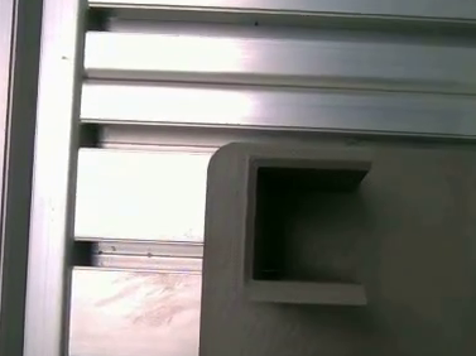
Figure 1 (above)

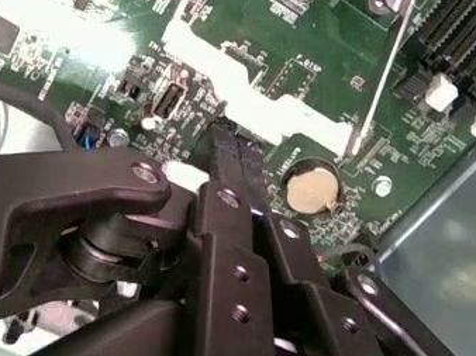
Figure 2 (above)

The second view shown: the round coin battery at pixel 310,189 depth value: 20.7 cm
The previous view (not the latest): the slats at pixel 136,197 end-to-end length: 4.3 cm
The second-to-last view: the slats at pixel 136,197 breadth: 3.0 cm
